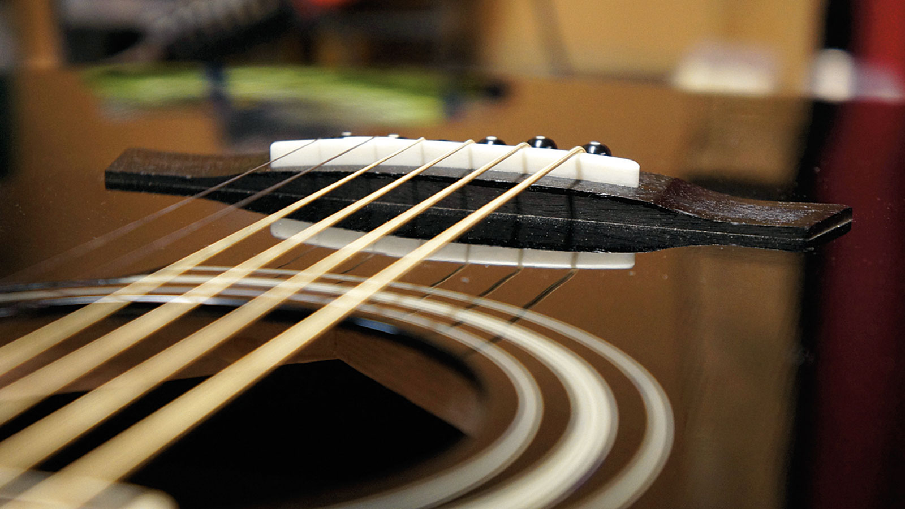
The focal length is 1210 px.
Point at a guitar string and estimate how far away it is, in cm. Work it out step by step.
Position in the image: (251, 366)
Edge pixels: (11, 506), (581, 149)
Size in pixels = √((581 - 11)² + (506 - 149)²) = 673 px
True size ≈ 10.0 cm
Distance from the camera = focal length × true size / size in pixels = 1210 × 10.0 / 673 = 18.0 cm
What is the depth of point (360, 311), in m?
0.197
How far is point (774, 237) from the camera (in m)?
0.218
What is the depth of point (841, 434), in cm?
17.8
